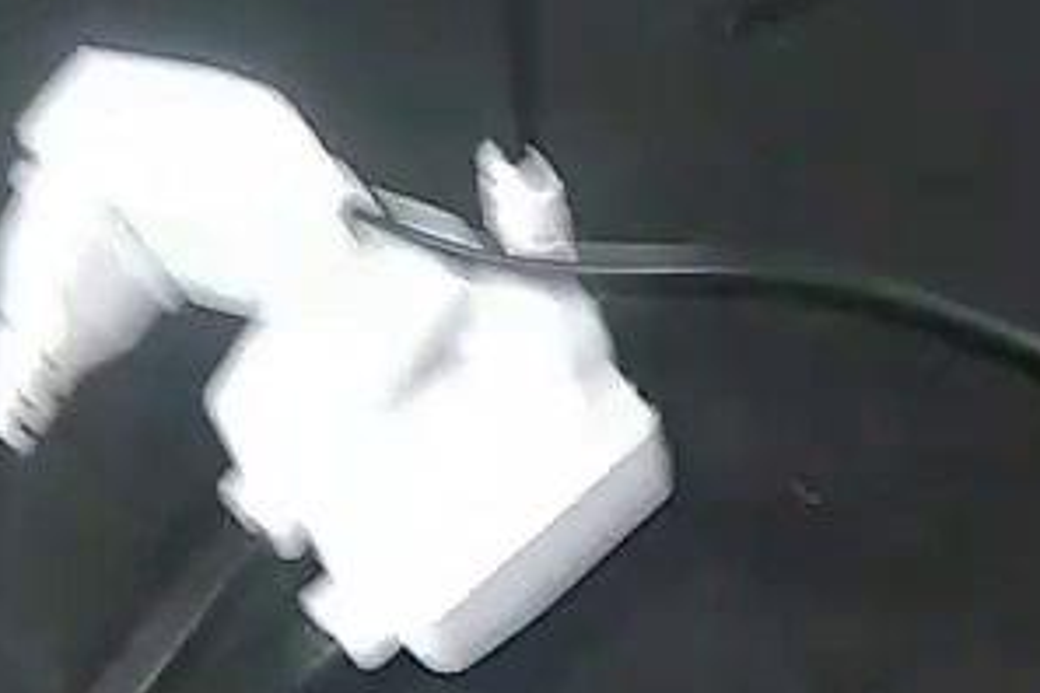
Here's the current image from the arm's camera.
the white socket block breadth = 0.060 m
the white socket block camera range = 0.237 m
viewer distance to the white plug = 0.244 m
